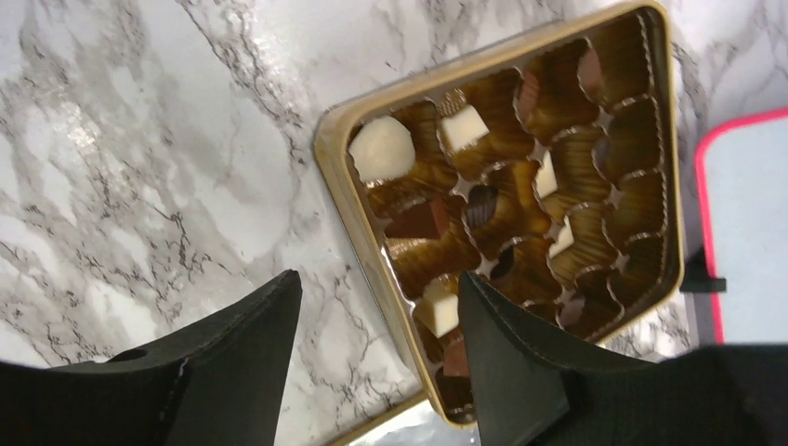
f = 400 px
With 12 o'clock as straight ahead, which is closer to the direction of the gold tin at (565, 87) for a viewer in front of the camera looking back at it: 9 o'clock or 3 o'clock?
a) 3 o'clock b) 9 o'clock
b) 9 o'clock

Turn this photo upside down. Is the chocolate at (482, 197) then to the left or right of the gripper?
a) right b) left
b) left

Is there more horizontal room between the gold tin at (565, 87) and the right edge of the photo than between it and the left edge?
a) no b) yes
a) no

